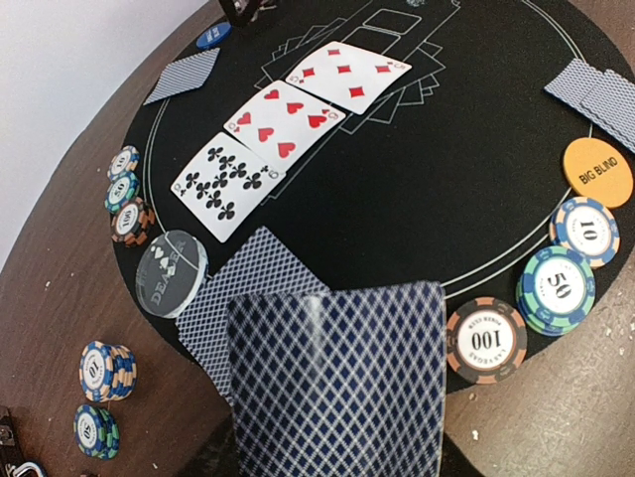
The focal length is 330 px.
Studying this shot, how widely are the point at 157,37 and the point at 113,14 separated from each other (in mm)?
82

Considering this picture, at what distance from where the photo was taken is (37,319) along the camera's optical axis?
0.855ft

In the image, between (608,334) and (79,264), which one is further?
(79,264)

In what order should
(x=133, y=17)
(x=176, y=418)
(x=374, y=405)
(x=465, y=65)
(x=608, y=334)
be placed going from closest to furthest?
(x=374, y=405)
(x=608, y=334)
(x=176, y=418)
(x=465, y=65)
(x=133, y=17)

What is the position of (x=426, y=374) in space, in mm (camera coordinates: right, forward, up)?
(20, 62, -25)

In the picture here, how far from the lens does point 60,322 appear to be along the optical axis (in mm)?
245

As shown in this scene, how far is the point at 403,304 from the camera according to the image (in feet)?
0.209

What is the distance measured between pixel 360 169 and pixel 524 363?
0.142 meters

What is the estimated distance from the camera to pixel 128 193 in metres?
0.250

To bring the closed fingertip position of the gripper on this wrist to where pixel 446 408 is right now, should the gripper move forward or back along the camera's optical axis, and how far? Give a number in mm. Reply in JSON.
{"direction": "forward", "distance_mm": 47}

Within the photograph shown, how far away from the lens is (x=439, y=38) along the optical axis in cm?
22.5

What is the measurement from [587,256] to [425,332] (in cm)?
13.3

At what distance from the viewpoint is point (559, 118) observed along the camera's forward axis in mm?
170

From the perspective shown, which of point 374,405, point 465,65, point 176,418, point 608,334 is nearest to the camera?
point 374,405

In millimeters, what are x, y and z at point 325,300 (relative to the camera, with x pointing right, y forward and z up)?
(0, 60, -9)

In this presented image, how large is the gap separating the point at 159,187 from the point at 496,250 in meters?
0.251

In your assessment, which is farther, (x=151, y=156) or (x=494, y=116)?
(x=151, y=156)

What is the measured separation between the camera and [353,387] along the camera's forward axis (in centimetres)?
5.9

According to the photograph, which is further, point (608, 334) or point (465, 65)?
point (465, 65)

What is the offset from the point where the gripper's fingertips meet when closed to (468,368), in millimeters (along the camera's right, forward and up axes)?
(62, 40, 0)

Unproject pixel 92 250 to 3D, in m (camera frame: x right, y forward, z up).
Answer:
(-0.217, 0.259, -0.002)

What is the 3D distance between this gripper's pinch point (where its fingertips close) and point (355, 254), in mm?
101

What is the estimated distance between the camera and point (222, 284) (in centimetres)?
19.4

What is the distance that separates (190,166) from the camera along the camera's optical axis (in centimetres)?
24.6

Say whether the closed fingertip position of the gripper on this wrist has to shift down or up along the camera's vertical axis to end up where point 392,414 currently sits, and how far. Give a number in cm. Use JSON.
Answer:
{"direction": "up", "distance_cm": 2.0}

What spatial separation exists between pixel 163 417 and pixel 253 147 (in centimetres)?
19.7

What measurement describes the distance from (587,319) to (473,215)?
84mm
